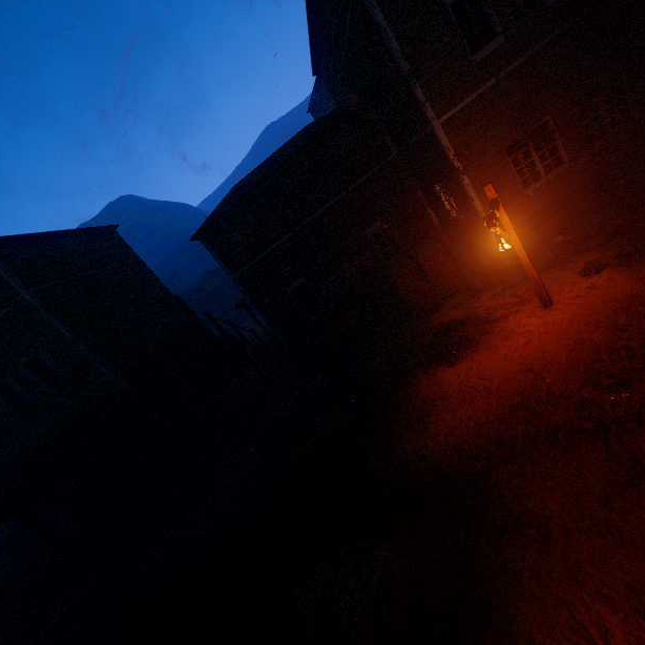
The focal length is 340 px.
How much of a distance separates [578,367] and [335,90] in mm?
17811

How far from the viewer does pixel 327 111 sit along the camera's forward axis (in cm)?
3155

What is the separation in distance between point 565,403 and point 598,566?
8.70 ft

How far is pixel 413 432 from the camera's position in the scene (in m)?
7.62

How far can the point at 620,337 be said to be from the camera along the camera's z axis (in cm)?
630

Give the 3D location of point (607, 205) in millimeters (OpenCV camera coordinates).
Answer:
(8759, -3584, 10352)

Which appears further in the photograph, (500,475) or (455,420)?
(455,420)

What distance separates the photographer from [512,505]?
5.05 metres

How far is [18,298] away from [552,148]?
18.4m

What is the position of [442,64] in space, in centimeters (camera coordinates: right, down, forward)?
(322, -689, 910)

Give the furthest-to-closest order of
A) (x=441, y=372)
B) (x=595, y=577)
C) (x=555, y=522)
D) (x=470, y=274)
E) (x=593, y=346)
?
(x=470, y=274) → (x=441, y=372) → (x=593, y=346) → (x=555, y=522) → (x=595, y=577)

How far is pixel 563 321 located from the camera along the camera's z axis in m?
7.53

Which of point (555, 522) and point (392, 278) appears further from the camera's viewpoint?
point (392, 278)

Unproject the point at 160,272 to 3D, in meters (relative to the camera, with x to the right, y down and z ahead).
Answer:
(-32.57, -9.94, 67.79)

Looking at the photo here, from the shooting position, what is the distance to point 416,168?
13.4 metres

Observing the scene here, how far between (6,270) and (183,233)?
240ft

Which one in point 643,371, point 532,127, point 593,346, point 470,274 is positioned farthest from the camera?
point 470,274

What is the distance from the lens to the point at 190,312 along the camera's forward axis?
17237 millimetres

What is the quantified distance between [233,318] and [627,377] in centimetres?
3463

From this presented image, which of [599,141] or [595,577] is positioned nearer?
[595,577]

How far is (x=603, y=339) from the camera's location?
6.50m

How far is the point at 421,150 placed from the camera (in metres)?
11.6

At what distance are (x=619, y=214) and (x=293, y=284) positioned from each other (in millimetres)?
10728
